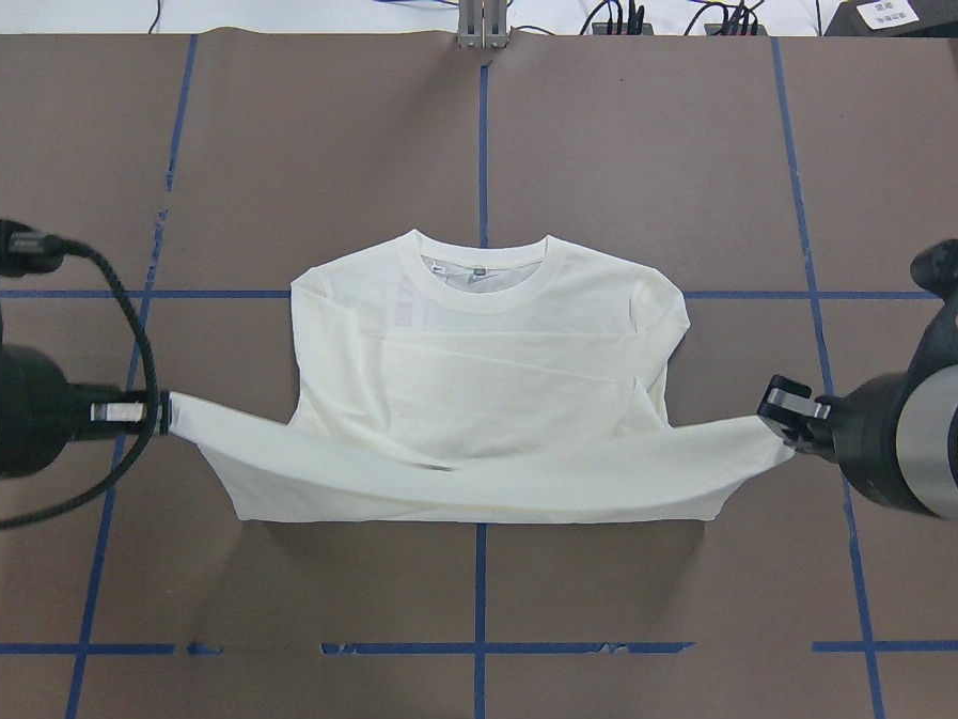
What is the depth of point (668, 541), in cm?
79.5
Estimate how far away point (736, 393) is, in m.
0.859
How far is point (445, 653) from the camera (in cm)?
75.6
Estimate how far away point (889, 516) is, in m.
0.812
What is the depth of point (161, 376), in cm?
85.6
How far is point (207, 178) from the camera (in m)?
0.945
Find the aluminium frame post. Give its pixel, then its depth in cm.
(482, 25), 99.1 cm
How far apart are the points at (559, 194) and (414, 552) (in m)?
0.475
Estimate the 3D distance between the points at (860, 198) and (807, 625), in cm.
53.4
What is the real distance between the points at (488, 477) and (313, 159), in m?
0.549
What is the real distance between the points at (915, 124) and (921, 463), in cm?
84.6
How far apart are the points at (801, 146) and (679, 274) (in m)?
0.260
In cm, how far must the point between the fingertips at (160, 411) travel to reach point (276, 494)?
19.1
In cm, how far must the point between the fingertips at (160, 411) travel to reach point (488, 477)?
26.4
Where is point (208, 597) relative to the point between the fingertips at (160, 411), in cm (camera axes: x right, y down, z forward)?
-5.7, 20.0, 23.4
